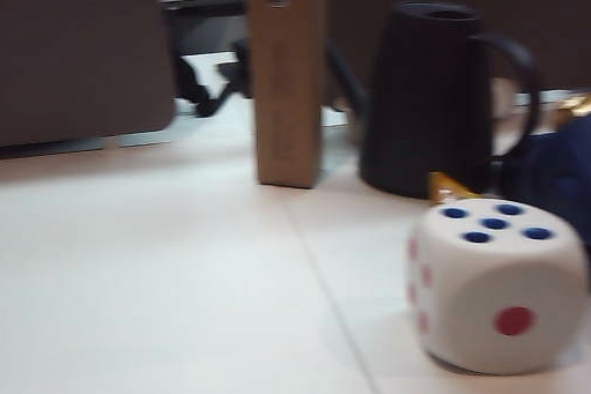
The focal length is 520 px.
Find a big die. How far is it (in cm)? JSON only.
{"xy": [495, 287], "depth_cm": 28.4}
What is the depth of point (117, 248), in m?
0.485
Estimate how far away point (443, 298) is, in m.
0.299
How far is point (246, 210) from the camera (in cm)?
54.2
